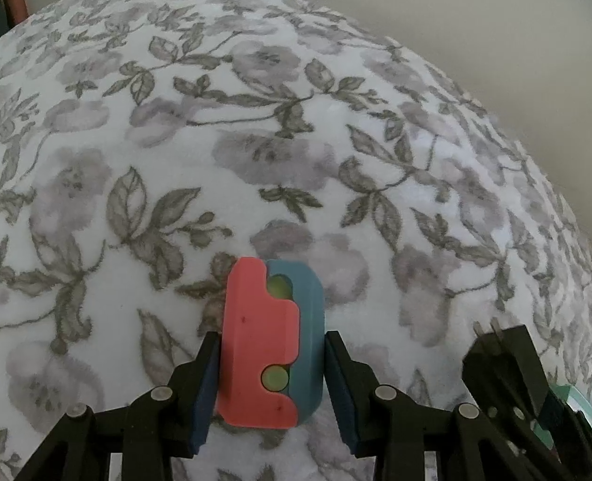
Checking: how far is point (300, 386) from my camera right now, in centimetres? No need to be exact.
approx. 10 centimetres
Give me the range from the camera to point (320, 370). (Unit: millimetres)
approx. 103 millimetres
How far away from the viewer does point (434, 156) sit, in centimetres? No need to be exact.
approx. 21 centimetres
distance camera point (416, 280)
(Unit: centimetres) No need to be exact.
approx. 17 centimetres
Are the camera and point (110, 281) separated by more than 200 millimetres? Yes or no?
no
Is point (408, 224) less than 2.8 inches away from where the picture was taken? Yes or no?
no
